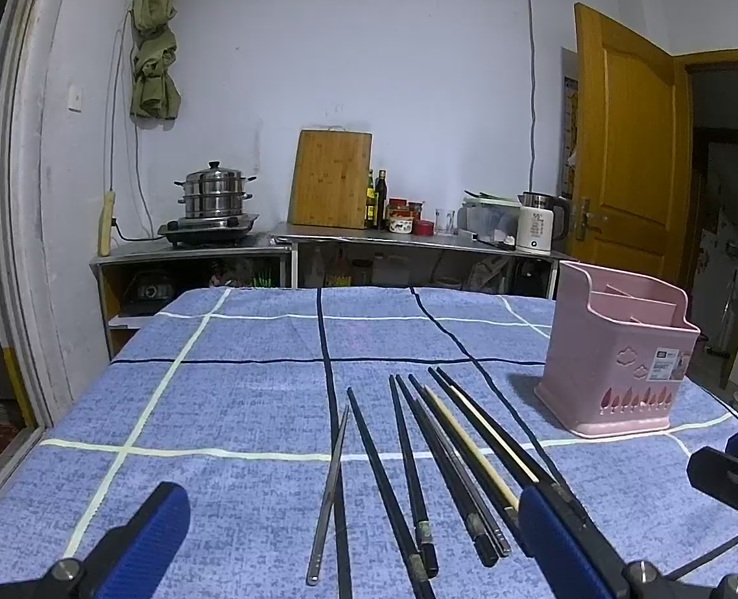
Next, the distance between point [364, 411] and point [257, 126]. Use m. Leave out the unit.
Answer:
1.622
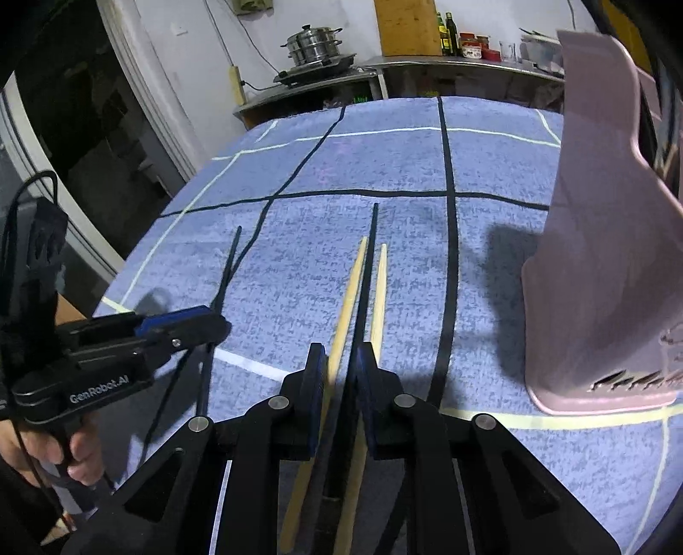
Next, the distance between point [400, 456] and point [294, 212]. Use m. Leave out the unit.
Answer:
0.203
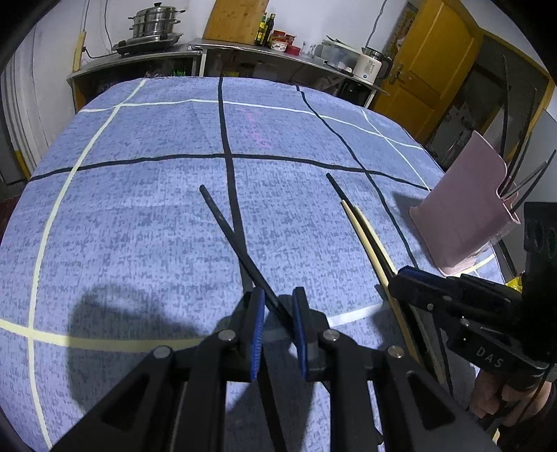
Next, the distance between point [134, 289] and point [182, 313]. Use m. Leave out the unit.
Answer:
0.033
